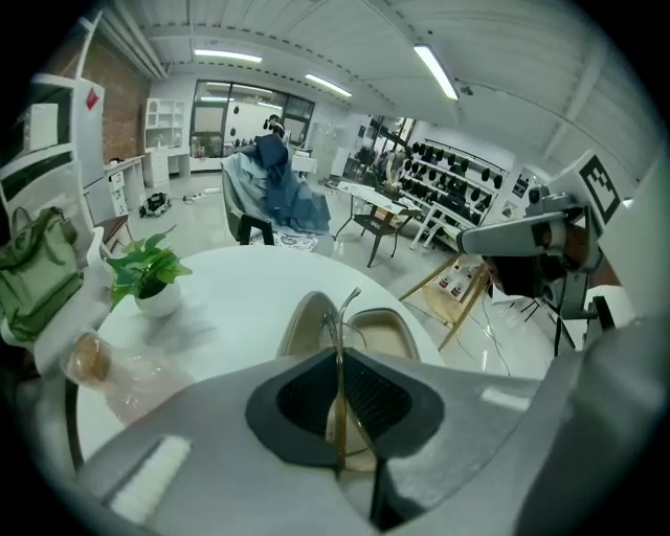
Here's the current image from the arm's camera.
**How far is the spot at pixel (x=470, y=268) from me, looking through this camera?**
0.91 meters

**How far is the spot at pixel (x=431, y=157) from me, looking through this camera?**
2.51 meters

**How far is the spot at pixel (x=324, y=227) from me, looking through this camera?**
0.92 meters

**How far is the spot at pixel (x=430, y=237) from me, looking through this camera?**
2.35 meters

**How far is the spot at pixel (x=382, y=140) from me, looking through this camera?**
3.63 meters

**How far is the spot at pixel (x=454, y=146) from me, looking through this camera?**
2.80 meters

